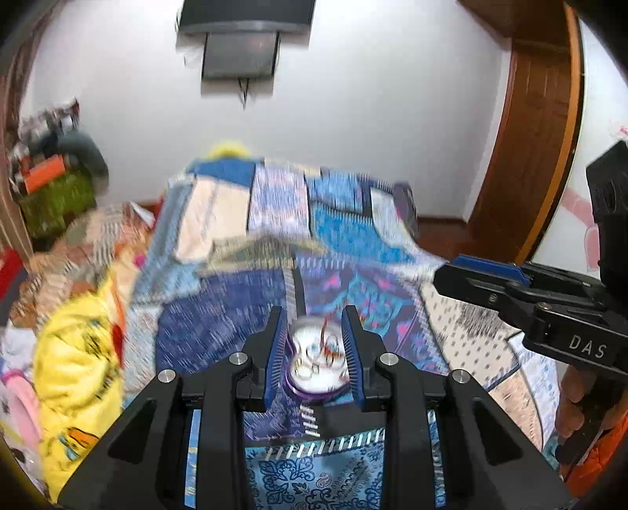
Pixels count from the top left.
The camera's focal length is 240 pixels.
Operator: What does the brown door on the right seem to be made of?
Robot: It seems to be made of wood.
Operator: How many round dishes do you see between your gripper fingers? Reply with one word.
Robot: One
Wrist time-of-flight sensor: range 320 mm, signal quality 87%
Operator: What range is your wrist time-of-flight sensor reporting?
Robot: 320 mm
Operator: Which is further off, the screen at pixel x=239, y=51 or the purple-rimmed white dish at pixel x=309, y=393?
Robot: The screen
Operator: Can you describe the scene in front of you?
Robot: I'm in a room with white walls, facing a surface covered with a patchwork cloth, mostly in blues. A small round container with thin loops inside sits between my black gripper fingers, with a pile of fabrics to the left. Dark screen-like panels hang on the far wall, and there is a brown door on the right.
